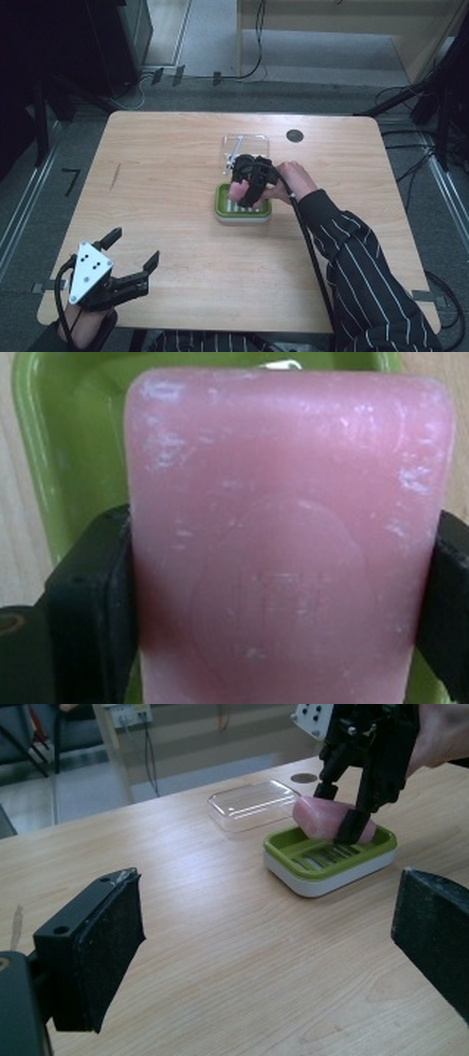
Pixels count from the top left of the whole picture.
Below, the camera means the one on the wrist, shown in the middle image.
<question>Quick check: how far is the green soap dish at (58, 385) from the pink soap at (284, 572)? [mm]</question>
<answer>About 76 mm.</answer>
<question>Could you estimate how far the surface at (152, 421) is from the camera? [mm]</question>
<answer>About 64 mm.</answer>
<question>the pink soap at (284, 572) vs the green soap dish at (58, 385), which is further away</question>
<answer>The green soap dish.</answer>
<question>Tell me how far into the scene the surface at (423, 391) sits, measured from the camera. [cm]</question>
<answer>About 6.3 cm.</answer>
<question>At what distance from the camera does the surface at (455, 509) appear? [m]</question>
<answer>About 0.149 m.</answer>
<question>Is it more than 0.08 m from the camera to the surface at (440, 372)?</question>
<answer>Yes.</answer>
